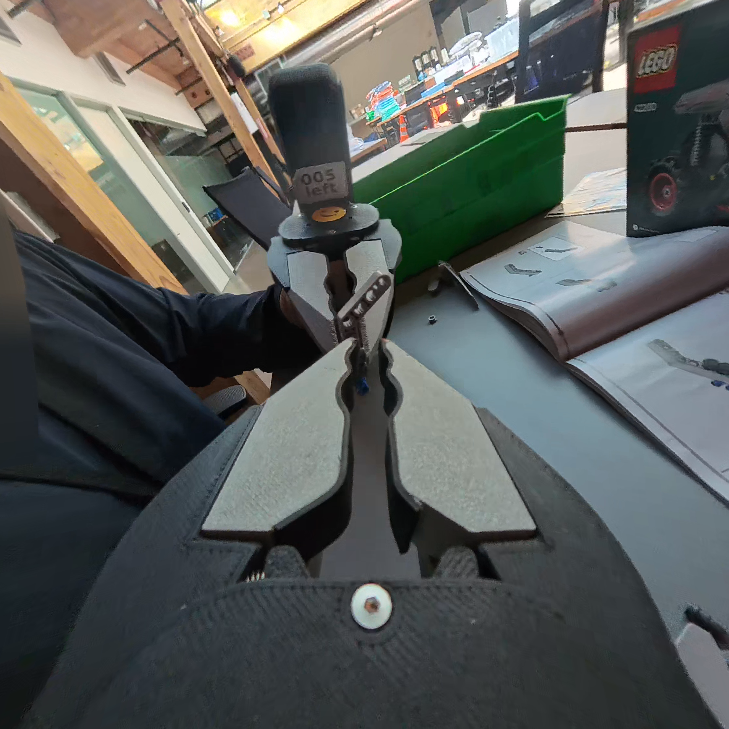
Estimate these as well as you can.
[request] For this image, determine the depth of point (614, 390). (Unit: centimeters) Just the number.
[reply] 18.2
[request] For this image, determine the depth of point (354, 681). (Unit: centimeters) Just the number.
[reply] 4.2
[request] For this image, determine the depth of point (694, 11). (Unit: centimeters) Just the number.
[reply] 18.3
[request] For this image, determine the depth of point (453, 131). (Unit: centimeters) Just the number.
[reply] 51.9
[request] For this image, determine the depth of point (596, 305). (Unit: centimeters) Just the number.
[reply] 21.4
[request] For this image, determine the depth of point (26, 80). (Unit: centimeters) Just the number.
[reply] 291.5
